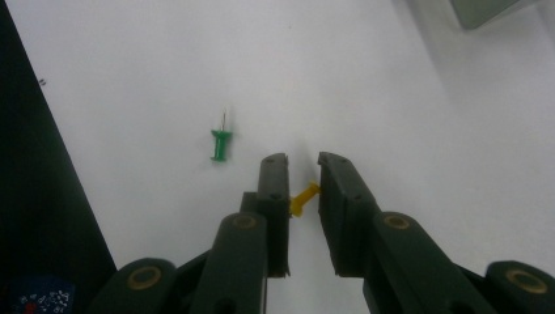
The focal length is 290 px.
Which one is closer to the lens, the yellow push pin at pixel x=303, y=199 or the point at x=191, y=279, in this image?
the point at x=191, y=279

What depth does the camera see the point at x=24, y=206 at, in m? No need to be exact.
0.13 metres

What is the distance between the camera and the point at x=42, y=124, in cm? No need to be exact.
13 centimetres

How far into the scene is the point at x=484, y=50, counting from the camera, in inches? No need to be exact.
5 inches

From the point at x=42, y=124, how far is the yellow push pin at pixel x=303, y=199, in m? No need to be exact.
0.12 metres

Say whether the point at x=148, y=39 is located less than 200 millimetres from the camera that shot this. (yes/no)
yes

